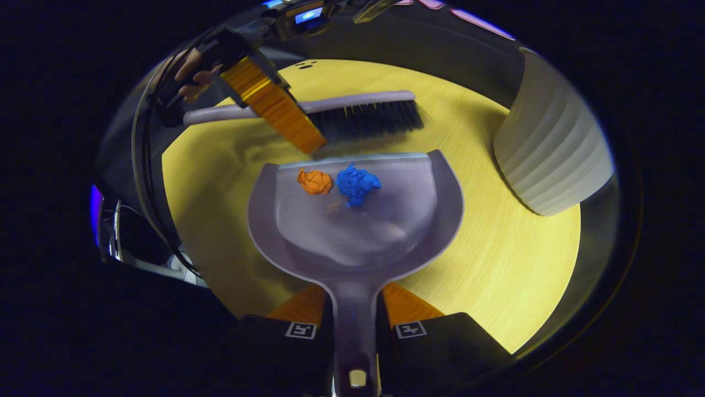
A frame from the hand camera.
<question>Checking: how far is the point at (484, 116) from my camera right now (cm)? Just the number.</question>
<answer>25</answer>
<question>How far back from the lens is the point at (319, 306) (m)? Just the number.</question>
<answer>0.09</answer>
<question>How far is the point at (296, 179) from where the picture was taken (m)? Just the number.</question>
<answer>0.20</answer>
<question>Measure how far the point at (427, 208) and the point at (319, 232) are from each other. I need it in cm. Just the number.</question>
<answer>11</answer>
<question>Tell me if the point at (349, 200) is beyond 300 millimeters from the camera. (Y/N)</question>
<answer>N</answer>
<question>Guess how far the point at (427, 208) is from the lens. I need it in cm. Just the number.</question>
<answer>17</answer>
